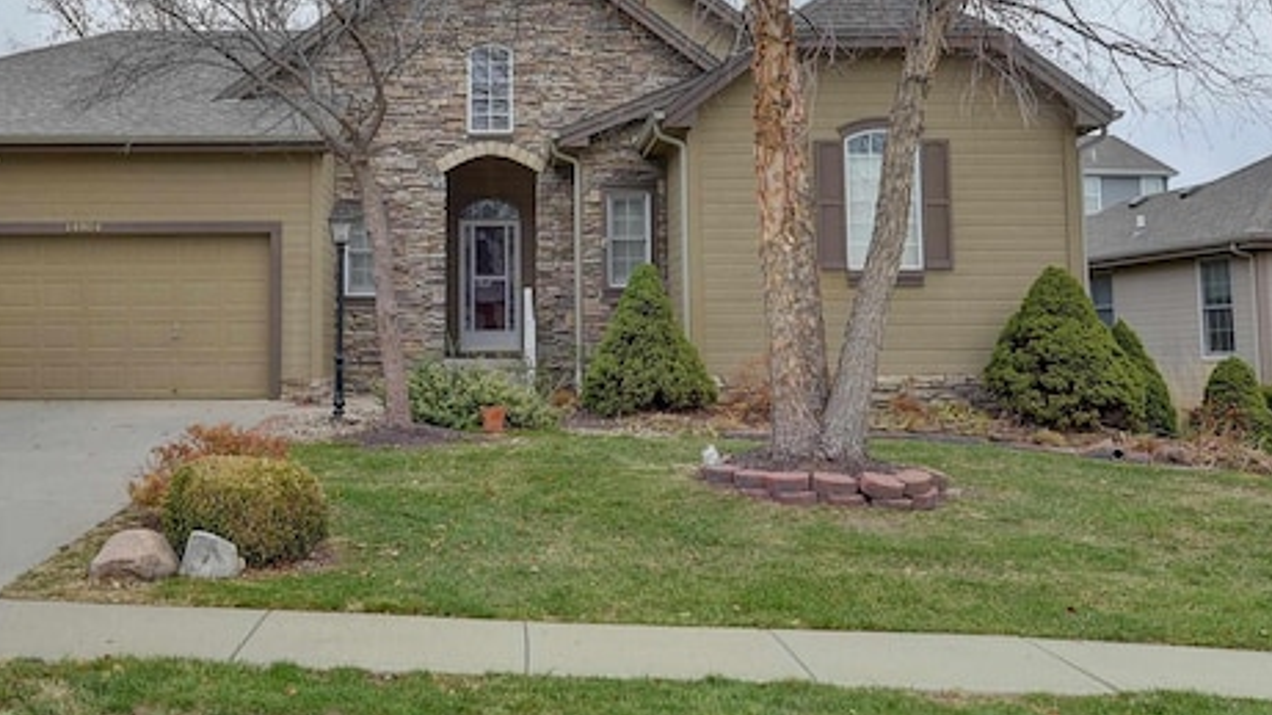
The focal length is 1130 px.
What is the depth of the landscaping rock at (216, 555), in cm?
621.5
